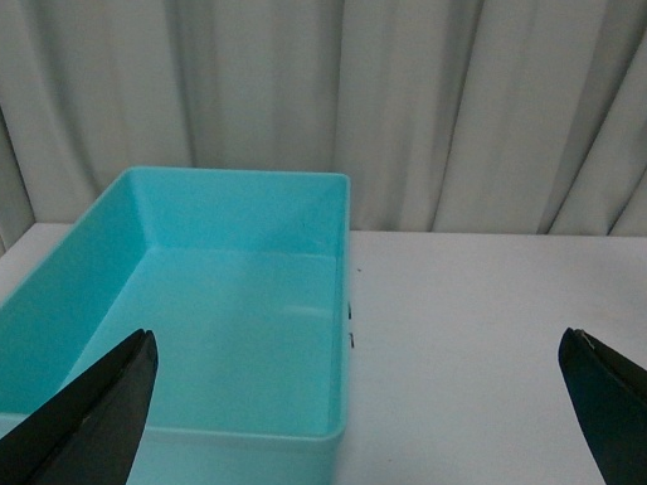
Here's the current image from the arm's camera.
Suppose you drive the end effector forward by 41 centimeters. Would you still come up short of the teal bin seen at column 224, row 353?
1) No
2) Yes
1)
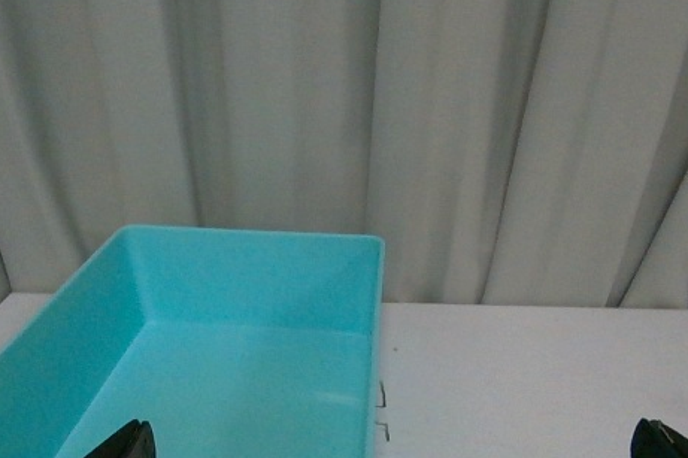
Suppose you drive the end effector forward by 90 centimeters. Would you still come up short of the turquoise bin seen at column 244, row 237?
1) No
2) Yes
1)
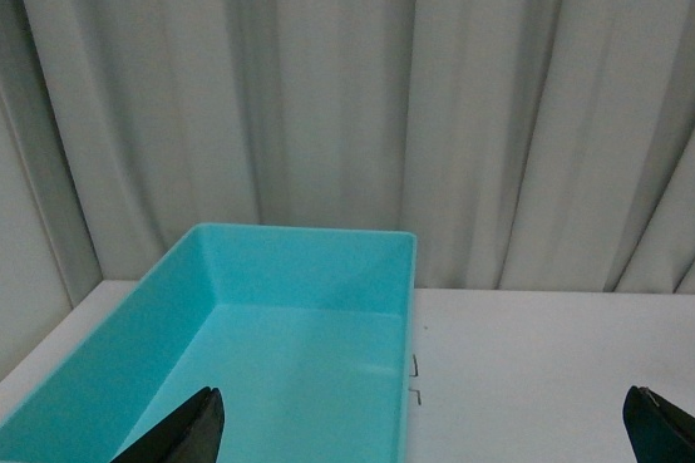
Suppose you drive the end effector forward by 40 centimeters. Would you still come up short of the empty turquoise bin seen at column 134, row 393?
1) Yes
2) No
2)
